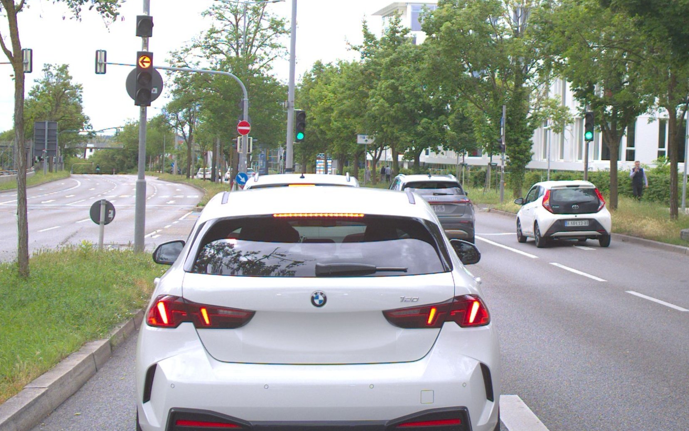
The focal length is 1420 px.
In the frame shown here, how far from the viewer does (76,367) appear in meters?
10.5

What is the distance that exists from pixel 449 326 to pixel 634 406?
12.0 feet

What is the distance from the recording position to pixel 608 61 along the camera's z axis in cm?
3781

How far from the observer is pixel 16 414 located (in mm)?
8350

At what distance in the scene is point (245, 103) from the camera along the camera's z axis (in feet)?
211

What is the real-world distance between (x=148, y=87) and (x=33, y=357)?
1292 centimetres

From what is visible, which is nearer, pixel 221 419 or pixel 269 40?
pixel 221 419

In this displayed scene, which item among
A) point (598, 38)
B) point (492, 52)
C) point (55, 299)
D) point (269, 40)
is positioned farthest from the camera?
point (269, 40)

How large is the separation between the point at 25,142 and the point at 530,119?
167ft

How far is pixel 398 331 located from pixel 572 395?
3971mm

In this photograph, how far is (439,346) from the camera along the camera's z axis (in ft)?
21.4

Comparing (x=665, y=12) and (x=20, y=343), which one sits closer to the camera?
(x=20, y=343)

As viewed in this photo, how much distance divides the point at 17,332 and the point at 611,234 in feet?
66.6

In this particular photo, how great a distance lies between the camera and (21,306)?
1379cm

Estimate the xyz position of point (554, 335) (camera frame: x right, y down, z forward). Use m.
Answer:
(2.09, 1.18, 14.13)

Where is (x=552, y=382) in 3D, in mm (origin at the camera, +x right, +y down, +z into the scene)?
(1607, 1277, 11003)

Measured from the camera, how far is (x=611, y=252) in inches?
1136

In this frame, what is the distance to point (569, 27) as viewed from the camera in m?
45.4

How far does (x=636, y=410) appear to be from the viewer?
9.54 m

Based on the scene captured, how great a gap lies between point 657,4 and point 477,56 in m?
29.7

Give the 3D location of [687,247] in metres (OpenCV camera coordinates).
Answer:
(7.01, 0.65, 29.07)

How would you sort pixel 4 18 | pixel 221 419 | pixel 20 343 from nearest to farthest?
pixel 221 419 < pixel 20 343 < pixel 4 18

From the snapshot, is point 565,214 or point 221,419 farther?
point 565,214
